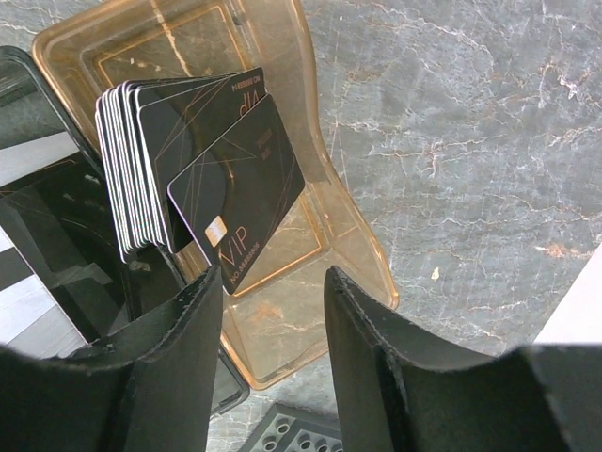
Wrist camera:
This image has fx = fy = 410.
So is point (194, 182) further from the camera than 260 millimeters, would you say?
No
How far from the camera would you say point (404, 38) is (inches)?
8.6 inches from the camera.
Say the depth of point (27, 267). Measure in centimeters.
It's about 14.8 centimeters away.
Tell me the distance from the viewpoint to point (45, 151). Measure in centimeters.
I'd estimate 15.8 centimeters.
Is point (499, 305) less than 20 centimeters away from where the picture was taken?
No
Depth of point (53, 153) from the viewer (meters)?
Roughly 0.160 meters from the viewpoint.
